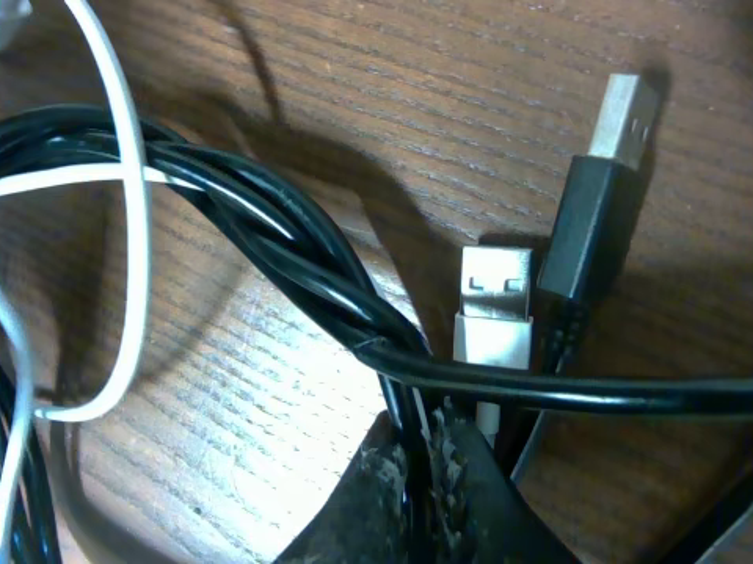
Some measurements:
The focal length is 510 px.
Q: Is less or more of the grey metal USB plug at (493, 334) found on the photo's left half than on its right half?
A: Less
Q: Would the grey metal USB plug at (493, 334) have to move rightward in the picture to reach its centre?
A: No
